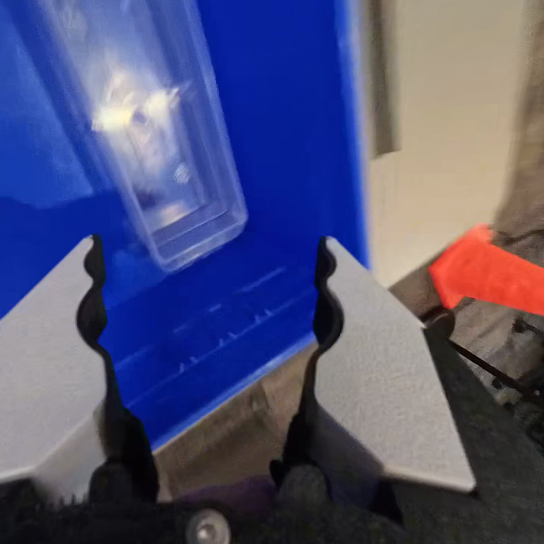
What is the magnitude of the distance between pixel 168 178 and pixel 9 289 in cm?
10.9

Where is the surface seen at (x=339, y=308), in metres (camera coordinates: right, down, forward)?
(0.016, 0.010, 0.099)

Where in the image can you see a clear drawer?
[124, 69]

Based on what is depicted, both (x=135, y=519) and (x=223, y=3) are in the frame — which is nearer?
(x=135, y=519)

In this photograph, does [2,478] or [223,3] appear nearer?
[2,478]

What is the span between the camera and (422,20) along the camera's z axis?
0.288 meters

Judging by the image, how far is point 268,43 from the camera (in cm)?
16.0

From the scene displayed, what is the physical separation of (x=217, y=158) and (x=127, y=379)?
0.134m

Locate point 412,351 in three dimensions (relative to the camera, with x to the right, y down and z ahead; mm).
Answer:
(29, 18, 88)

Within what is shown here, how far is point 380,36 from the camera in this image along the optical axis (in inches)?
10.71

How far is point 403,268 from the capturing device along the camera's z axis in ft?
1.296

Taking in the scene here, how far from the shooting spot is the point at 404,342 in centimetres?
9.0

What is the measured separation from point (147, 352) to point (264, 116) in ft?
0.439

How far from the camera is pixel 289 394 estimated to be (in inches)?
56.34

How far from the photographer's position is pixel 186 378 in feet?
0.581

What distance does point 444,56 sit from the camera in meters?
0.314

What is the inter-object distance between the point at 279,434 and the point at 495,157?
125.5 centimetres
